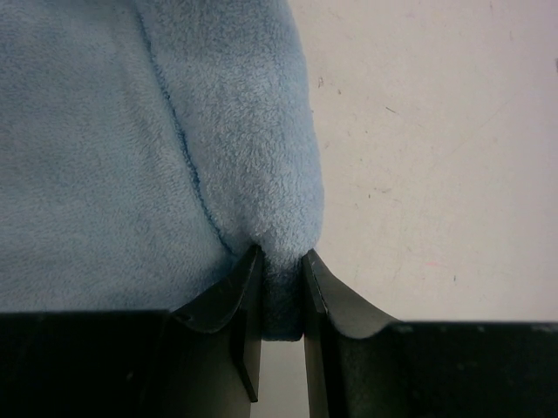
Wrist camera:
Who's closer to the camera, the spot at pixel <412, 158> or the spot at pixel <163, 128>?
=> The spot at pixel <163, 128>
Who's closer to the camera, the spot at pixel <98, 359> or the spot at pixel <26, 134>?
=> The spot at pixel <98, 359>
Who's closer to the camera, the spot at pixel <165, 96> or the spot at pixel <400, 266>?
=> The spot at pixel <165, 96>
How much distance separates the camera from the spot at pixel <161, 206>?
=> 0.143 m
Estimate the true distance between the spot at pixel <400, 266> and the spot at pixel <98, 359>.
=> 0.227 m
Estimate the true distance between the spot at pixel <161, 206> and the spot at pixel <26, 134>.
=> 0.054 m
